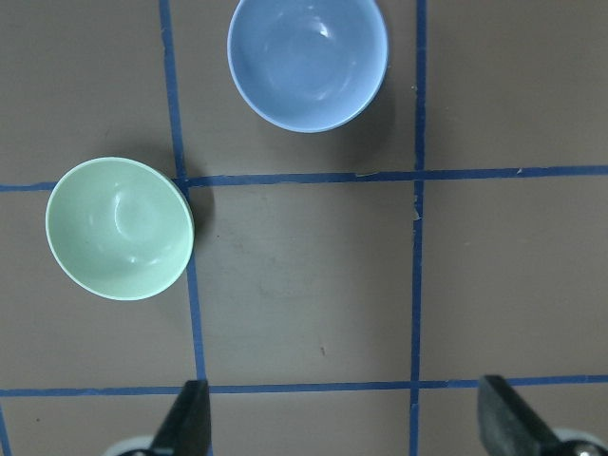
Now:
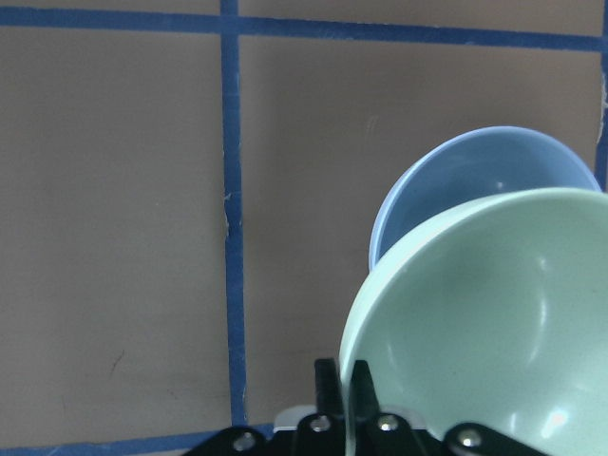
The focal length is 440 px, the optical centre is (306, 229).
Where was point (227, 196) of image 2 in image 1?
[164, 27]
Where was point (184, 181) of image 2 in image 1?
[138, 19]
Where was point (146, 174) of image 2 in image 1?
[116, 14]
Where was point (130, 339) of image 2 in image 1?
[114, 119]
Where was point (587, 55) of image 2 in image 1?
out of view
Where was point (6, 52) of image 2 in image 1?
out of view
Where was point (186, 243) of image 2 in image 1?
[142, 58]
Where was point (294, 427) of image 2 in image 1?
on the gripper
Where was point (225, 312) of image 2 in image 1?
[168, 103]
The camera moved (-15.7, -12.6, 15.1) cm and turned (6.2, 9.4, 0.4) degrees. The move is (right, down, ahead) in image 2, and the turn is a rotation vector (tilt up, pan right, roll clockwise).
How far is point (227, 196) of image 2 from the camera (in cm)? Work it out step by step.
In image 1: (164, 27)
Lens distortion: small
Corrected for the turn = (164, 27) rotated by (-6.2, -9.4, -0.4) degrees = (86, 72)
Shift in x = 86 - 227 = -141 px
Pixels from centre = 86 - 306 = -220 px
Depth = (focal length · move right - pixels from centre · move ahead) / shift = (440 · (-15.7) - (-220) · 15.1) / (-141) = (-6908 - (-3322)) / (-141) = -3586 / (-141) = 25.4 cm
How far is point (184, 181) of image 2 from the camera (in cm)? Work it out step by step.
In image 1: (138, 19)
Lens distortion: small
Corrected for the turn = (138, 19) rotated by (-6.2, -9.4, -0.4) degrees = (58, 62)
Shift in x = 58 - 184 = -126 px
Pixels from centre = 58 - 306 = -248 px
Depth = (focal length · move right - pixels from centre · move ahead) / shift = (440 · (-15.7) - (-248) · 15.1) / (-126) = (-6908 - (-3744.8)) / (-126) = -3163.2 / (-126) = 25.1 cm
